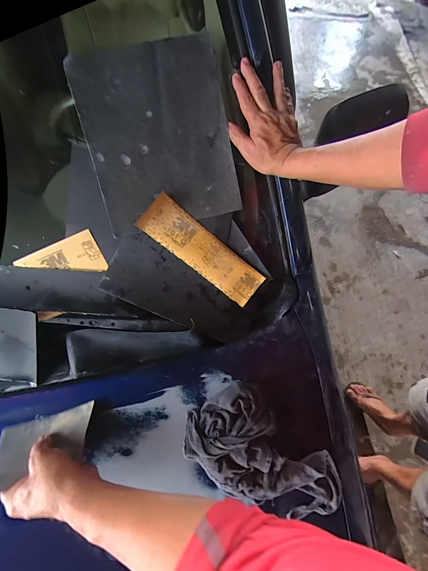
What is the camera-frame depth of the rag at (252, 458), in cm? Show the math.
Opposite edges: (198, 406), (326, 515)
True size across the line of sight: about 26.2 cm
Size in the image = sqrt((326 - 198)^2 + (515 - 406)^2) = 168 px
Focal length: about 270 px
Distance = focal length * true size / size in the image = 270 * 26.2 / 168 = 42.1 cm
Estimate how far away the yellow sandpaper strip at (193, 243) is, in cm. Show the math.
Opposite edges: (148, 207), (255, 293)
True size across the line of sight: about 24.9 cm
Size in the image = sqrt((255 - 148)^2 + (293 - 207)^2) = 137 px
Distance = focal length * true size / size in the image = 270 * 24.9 / 137 = 49.1 cm
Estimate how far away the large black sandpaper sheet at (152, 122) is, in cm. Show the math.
Opposite edges: (157, 41), (198, 220)
True size across the line of sight: about 30.5 cm
Size in the image = sqrt((198 - 157)^2 + (220 - 41)^2) = 184 px
Distance = focal length * true size / size in the image = 270 * 30.5 / 184 = 44.8 cm
